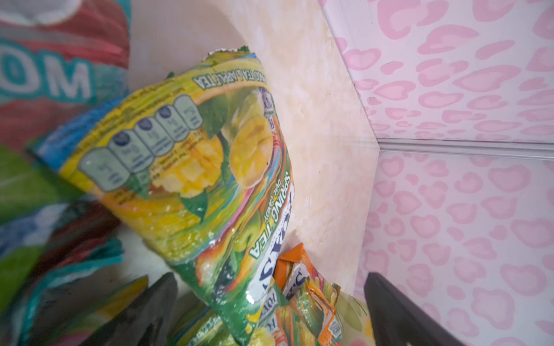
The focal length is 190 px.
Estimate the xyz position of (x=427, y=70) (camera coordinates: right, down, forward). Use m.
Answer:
(0.276, -0.167, 0.337)

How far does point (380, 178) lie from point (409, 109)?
0.28m

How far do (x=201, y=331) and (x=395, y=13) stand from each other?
0.39 m

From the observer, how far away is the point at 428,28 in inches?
10.54

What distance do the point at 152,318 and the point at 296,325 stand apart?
0.14 metres

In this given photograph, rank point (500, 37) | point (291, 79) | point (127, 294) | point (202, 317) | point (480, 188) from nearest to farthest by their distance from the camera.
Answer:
point (127, 294) < point (202, 317) < point (291, 79) < point (500, 37) < point (480, 188)

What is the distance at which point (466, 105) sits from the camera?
404 mm

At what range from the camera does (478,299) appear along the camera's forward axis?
1.661 ft

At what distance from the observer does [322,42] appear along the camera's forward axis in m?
0.24

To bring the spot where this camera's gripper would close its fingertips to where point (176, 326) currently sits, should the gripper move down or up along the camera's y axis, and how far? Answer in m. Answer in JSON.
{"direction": "down", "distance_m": 0.047}

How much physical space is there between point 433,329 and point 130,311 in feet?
0.33

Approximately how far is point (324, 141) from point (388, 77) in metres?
0.21

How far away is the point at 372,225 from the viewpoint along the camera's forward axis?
67.5cm

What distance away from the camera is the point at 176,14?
10.9 cm

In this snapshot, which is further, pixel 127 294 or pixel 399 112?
pixel 399 112

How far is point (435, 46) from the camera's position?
0.29 meters

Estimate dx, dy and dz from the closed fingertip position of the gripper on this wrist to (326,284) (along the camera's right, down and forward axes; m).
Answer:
(0.081, 0.097, 0.179)

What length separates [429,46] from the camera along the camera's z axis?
293mm

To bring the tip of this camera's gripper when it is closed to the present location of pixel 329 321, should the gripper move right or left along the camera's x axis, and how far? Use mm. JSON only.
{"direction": "right", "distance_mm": 71}

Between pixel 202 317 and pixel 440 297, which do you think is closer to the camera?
pixel 202 317

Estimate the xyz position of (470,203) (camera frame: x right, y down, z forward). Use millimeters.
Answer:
(564, 81, 543)

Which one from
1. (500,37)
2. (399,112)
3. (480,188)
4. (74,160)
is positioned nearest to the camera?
(74,160)

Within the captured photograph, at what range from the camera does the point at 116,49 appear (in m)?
0.06

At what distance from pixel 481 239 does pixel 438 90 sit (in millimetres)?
423

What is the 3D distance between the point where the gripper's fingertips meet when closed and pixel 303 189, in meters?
0.17

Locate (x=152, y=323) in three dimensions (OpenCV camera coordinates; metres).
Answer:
(-0.047, 0.056, 0.077)
